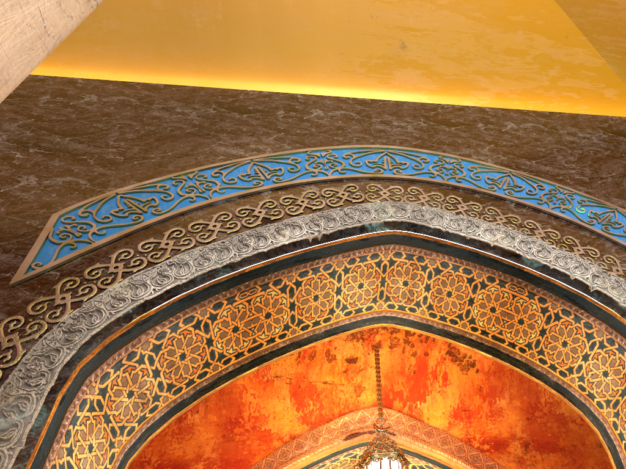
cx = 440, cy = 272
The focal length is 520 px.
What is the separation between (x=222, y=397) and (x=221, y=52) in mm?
3749

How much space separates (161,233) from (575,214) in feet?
10.7

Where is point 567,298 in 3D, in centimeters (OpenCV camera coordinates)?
(98, 20, 393)

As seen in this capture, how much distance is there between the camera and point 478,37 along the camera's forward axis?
5667 millimetres

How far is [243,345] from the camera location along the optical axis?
3.99m

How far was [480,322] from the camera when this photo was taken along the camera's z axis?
451 centimetres

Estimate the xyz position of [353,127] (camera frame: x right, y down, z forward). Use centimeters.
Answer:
(-86, -142, 512)

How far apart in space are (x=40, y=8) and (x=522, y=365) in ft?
13.1

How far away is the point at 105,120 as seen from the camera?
4576mm

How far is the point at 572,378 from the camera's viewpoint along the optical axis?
4.32 metres

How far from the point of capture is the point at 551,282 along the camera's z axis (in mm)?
3927

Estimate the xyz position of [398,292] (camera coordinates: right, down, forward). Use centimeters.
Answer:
(-35, 18, 452)

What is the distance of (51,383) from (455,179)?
10.6 ft

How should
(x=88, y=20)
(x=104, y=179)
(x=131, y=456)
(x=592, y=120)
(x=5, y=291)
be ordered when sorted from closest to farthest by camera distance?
(x=5, y=291), (x=131, y=456), (x=104, y=179), (x=88, y=20), (x=592, y=120)

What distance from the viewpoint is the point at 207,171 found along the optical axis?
13.9 feet

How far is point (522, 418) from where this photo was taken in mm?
6653

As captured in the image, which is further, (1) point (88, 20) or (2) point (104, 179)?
(1) point (88, 20)

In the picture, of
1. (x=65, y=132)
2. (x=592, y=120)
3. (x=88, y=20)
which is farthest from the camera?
(x=592, y=120)

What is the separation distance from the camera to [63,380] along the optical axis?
9.00 feet

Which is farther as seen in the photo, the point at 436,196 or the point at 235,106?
the point at 235,106

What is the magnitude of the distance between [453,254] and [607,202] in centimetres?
162

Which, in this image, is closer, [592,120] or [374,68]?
[374,68]

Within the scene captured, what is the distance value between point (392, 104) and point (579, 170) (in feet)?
6.91
